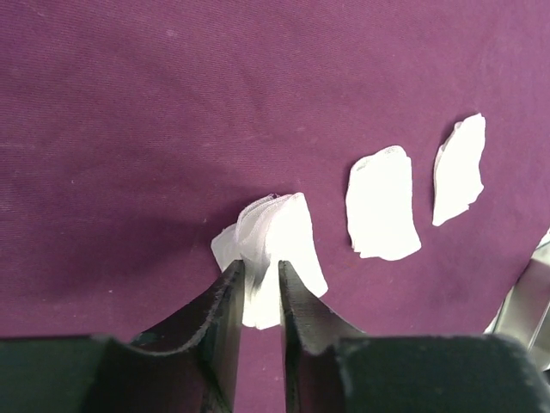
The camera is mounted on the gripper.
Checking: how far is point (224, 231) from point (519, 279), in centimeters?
about 42.4 centimeters
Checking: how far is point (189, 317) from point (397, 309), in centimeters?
about 23.9 centimeters
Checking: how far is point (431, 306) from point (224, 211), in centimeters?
about 24.9 centimeters
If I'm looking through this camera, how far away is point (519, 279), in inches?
about 16.4 inches
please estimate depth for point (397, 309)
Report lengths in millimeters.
about 283 millimeters
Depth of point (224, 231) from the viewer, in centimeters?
about 15.5 centimeters
